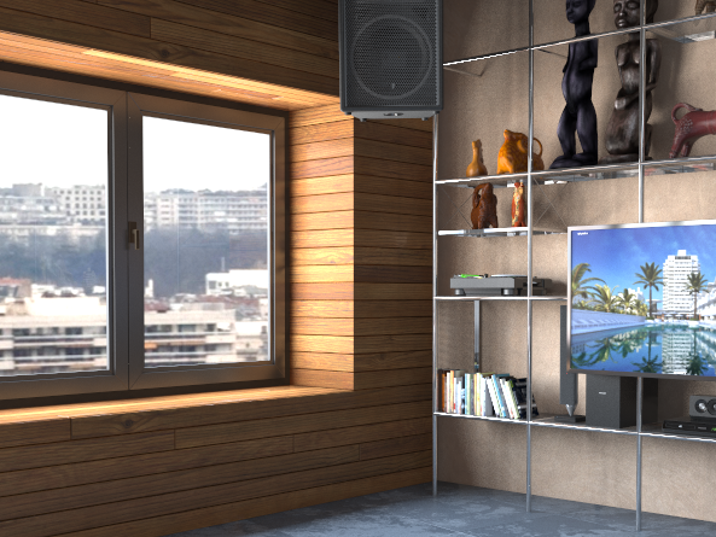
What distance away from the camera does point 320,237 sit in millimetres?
5435

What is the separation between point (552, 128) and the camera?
17.3 feet

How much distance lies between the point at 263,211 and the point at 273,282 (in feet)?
1.20

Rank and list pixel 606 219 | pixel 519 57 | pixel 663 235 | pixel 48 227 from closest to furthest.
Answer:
pixel 663 235, pixel 48 227, pixel 606 219, pixel 519 57

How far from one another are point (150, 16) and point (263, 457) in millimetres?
1969

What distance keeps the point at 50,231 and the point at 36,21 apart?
3.09 feet

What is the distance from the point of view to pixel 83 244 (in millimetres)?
4725

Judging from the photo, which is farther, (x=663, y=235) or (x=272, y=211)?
(x=272, y=211)

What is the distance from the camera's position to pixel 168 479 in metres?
4.44

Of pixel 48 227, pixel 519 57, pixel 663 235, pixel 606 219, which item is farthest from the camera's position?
pixel 519 57

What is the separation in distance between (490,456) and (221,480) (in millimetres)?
1532

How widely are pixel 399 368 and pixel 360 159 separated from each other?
42.9 inches

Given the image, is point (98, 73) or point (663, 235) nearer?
point (663, 235)

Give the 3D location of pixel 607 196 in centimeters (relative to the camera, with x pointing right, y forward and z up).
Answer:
(118, 505, 34)

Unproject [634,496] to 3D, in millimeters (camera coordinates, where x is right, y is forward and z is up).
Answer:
(1289, 4912, -1063)

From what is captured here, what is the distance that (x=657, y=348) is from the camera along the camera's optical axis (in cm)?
432

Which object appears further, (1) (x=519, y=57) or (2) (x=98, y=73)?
(1) (x=519, y=57)

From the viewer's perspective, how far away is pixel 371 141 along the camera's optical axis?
17.7 ft

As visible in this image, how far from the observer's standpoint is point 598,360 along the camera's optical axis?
4.51 meters

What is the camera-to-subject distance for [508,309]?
214 inches

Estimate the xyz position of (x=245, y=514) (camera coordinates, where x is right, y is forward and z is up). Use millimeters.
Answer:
(-502, 4743, -1101)

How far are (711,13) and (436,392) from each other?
84.7 inches

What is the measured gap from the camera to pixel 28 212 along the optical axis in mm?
4536
